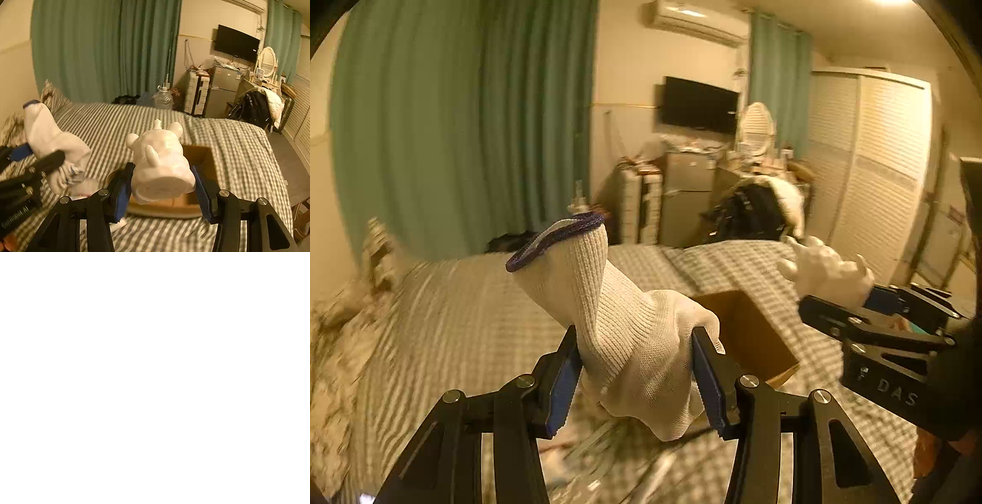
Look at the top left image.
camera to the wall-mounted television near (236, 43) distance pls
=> 151.6 centimeters
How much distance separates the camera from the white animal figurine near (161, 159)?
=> 9.5 centimeters
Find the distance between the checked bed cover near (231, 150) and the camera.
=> 49.8 centimeters
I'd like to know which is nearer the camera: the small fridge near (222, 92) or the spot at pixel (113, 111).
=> the spot at pixel (113, 111)
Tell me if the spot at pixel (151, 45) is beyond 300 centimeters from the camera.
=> no
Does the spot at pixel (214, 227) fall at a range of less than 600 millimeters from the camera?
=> yes
